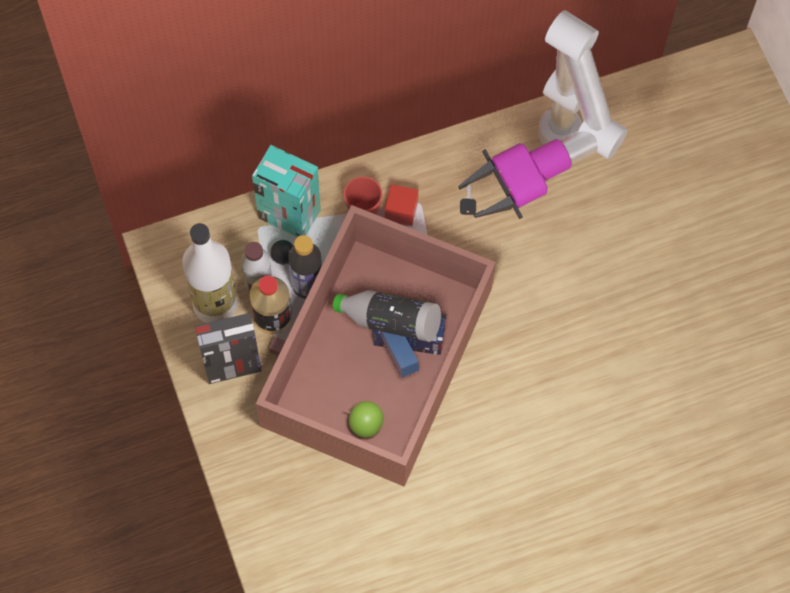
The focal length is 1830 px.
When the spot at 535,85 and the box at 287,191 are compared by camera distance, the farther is the spot at 535,85.
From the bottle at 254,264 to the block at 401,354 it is 0.29m.
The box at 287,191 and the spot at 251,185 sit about 0.78m from each other.
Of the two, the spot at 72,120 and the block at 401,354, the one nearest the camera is the block at 401,354.
